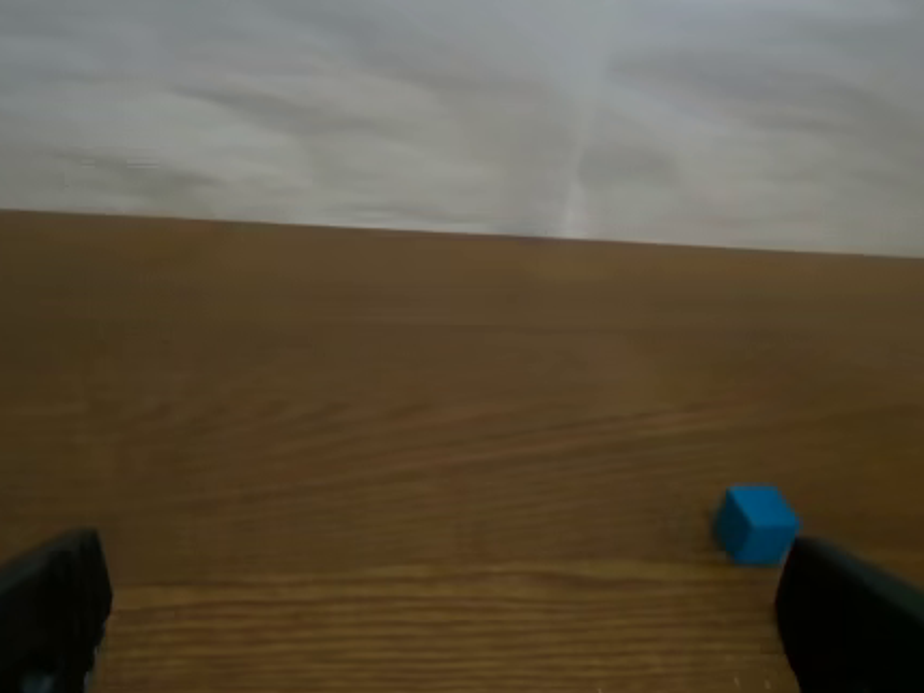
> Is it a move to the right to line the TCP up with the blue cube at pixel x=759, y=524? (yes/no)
yes
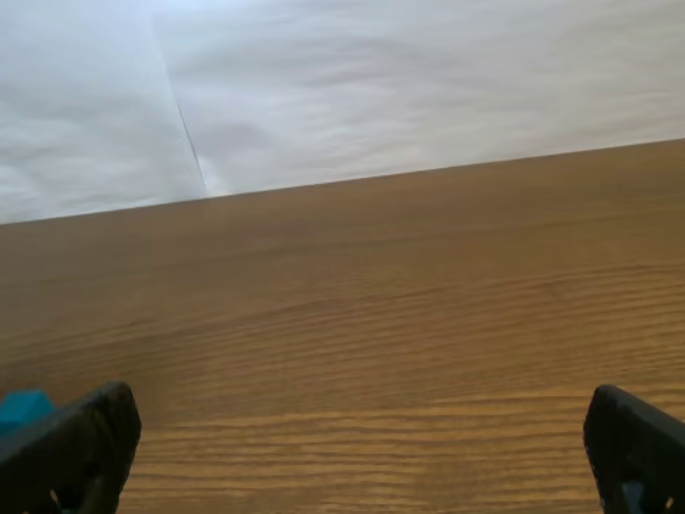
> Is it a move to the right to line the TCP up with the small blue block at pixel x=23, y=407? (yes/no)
no
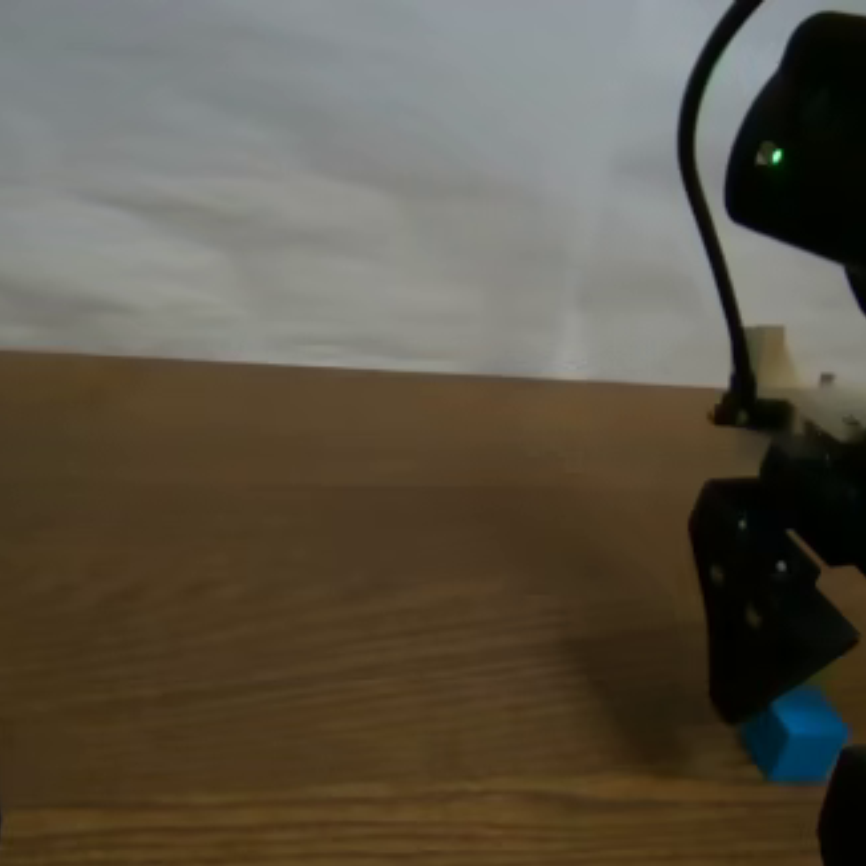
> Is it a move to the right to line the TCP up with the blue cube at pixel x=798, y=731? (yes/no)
yes
